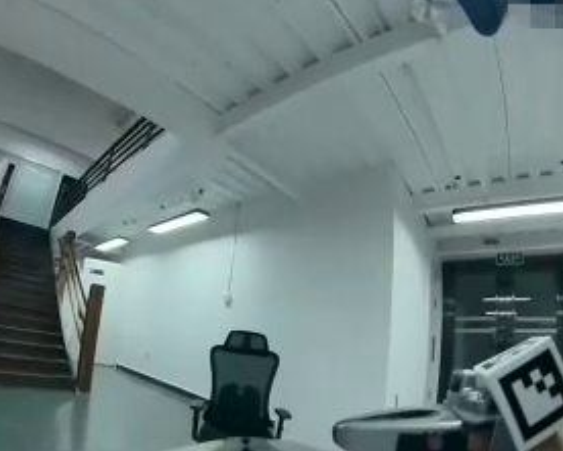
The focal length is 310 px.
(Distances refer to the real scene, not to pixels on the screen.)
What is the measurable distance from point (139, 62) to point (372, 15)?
4.893 feet

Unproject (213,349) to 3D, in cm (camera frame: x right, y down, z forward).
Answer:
(-49.9, 91.0, 209.4)

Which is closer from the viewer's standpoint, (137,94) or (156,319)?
(137,94)

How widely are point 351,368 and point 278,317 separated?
94.2 centimetres

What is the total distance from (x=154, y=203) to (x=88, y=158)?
190.95 inches

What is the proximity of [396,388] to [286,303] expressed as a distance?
133.2cm

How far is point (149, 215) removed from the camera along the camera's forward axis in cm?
455.4

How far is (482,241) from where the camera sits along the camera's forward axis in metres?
3.51

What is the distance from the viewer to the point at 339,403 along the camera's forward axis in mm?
2337

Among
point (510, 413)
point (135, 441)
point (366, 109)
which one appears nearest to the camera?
point (510, 413)

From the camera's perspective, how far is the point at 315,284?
2933mm

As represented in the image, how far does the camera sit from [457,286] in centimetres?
445.3

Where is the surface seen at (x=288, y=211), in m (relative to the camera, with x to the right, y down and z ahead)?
(0.080, -0.161, 3.459)

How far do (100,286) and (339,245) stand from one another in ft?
8.97

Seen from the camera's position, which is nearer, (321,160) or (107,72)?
(107,72)

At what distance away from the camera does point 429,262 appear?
378.6cm

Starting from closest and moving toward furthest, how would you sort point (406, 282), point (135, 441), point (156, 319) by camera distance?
point (135, 441) → point (406, 282) → point (156, 319)

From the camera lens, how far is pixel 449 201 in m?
3.18

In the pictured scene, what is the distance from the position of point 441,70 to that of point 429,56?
0.15 m

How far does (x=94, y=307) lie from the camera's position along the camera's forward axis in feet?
10.11

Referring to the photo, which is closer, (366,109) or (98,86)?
(98,86)

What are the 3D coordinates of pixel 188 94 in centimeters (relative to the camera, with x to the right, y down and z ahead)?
(-68.0, -101.4, 226.7)

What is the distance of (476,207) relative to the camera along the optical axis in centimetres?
269.5
